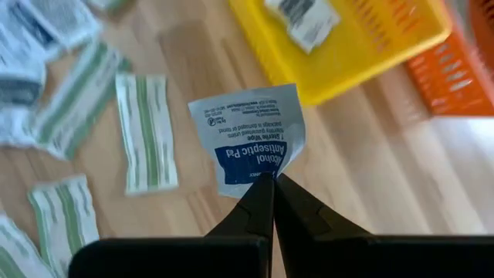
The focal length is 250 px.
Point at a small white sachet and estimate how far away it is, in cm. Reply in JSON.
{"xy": [249, 120], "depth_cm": 10.8}
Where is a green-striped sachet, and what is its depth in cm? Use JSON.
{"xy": [141, 89], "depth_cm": 17.7}
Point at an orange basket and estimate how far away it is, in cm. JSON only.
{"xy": [450, 76], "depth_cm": 17.6}
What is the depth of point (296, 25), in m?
0.191
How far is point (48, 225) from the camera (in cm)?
16.0
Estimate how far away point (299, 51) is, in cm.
19.5
